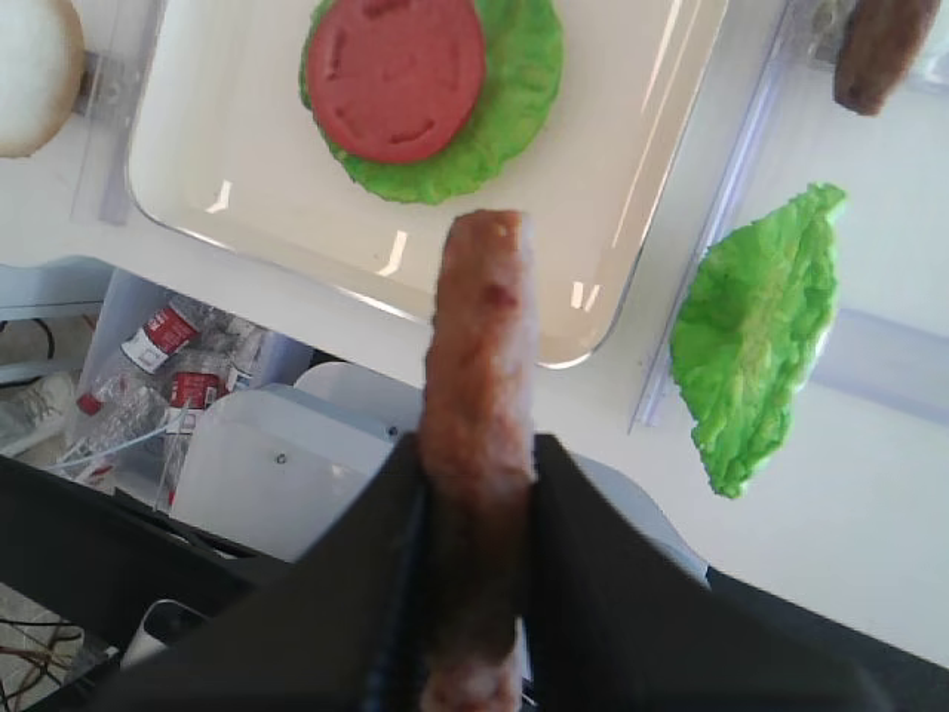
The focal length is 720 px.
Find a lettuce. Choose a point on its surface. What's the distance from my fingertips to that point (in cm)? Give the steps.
Where the fingertips would meet: at (476, 481), depth ≈ 12.2 cm
Lettuce: at (756, 315), depth ≈ 28.1 cm
Ahead = object depth − fingertip depth = 28.1 − 12.2 = 15.9 cm
Right of the fingertips ≈ 10.8 cm
Down from the fingertips ≈ -3.2 cm
Straight-line distance = √(ahead² + right² + down²) = √(15.9² + 10.8² + (-3.2)²) = 19.5 cm
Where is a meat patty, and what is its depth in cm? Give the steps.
Position in the image: (476, 430)
Opposite edges: (422, 460), (531, 463)
Span in the image = √((531 − 422)² + (463 − 460)²) = 109 px
Real span ≈ 1.5 cm
Distance from the camera = focal length × real span / span in the image = 720 × 1.5 / 109 = 9.9 cm
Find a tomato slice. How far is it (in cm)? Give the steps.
Position in the image: (396, 67)
Opposite edges: (307, 81), (482, 81)
Span in the image = 482 − 307 = 175 px
Real span ≈ 8.0 cm
Distance from the camera = focal length × real span / span in the image = 720 × 8.0 / 175 = 32.9 cm
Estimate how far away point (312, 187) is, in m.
0.36
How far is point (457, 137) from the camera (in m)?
0.32
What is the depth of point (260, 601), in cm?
7.1
